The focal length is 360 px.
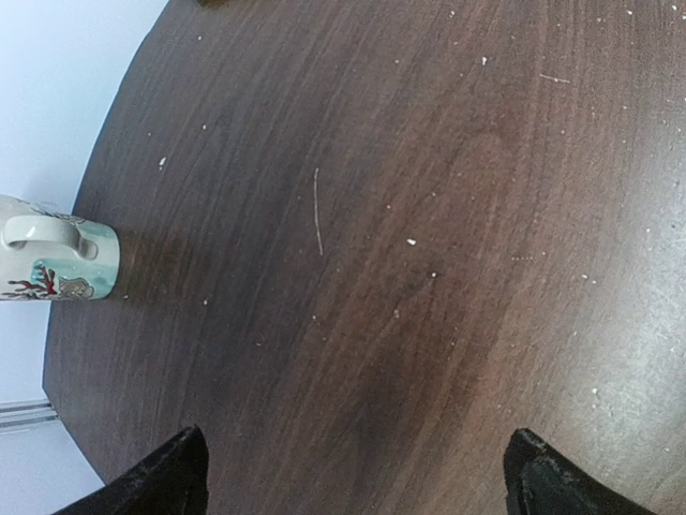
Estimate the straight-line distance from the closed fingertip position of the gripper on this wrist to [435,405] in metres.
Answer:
0.097

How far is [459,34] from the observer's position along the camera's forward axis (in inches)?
7.57

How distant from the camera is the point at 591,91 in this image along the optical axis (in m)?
0.158

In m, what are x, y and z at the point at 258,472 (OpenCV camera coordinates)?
(-0.064, 0.140, 0.216)

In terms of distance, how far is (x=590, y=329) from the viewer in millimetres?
152

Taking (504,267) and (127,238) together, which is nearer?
(504,267)

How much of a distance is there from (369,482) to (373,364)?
0.073 meters

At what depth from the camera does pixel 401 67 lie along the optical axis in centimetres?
20.5

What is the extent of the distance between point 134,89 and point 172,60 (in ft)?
0.219

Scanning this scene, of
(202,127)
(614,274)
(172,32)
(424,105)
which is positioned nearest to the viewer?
(614,274)

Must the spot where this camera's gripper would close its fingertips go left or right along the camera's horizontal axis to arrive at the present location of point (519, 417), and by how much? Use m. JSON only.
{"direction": "right", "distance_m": 0.084}

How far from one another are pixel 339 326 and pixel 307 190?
0.283 feet

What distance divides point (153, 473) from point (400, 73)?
0.766 ft

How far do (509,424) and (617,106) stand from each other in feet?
0.606

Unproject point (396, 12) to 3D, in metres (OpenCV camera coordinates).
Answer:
(0.031, -0.181, 0.211)

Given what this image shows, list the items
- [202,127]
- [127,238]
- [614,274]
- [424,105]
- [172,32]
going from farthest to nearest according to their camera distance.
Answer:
[172,32], [127,238], [202,127], [424,105], [614,274]

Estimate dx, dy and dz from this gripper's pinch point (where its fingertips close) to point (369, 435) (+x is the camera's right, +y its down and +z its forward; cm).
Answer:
(0.8, 4.2, 9.7)

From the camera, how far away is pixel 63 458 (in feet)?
1.104

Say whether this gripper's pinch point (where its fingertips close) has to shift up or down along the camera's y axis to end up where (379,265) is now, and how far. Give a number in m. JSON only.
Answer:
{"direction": "up", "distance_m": 0.054}

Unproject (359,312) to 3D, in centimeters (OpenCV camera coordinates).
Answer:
(0.4, 2.5, 20.0)

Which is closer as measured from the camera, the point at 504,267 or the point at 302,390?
the point at 504,267

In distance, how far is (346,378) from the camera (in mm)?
199

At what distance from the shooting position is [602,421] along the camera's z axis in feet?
0.468

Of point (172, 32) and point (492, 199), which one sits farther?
point (172, 32)

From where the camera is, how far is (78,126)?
1.076 ft

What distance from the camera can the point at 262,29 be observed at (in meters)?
0.259

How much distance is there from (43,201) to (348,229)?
39.5 cm
